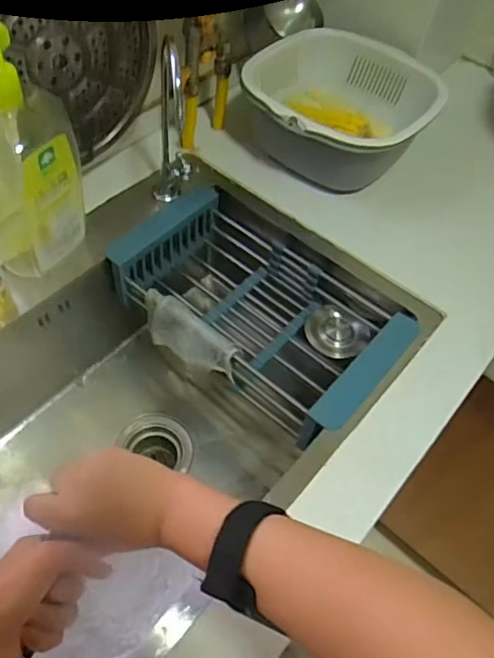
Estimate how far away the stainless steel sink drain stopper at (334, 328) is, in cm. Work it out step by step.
Edge pixels: (308, 318), (363, 349)
Real size: about 8.4 cm
Size in pixels = sqrt((363 - 308)^2 + (349 - 318)^2) = 63 px
Focal length: about 540 px
Depth = focal length * real size / size in pixels = 540 * 8.4 / 63 = 72.0 cm
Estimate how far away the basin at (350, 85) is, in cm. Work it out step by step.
Edge pixels: (260, 50), (391, 167)
Real size: about 25.6 cm
Size in pixels = sqrt((391 - 260)^2 + (167 - 50)^2) = 176 px
Depth = focal length * real size / size in pixels = 540 * 25.6 / 176 = 78.5 cm
